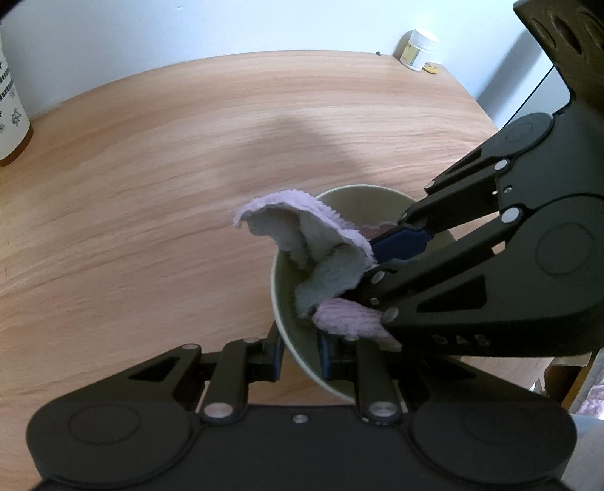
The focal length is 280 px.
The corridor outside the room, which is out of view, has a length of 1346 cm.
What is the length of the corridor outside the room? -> The corridor outside the room is 1346 cm long.
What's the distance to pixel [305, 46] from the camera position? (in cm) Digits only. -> 30.4
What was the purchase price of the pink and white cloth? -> The price of the cloth cannot be determined from the photo.
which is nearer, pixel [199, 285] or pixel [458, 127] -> pixel [199, 285]
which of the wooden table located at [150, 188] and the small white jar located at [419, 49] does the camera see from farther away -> small white jar
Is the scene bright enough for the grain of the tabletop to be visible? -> Yes, the lighting is sufficient for the grain of the tabletop to be seen.
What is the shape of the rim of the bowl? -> Round.
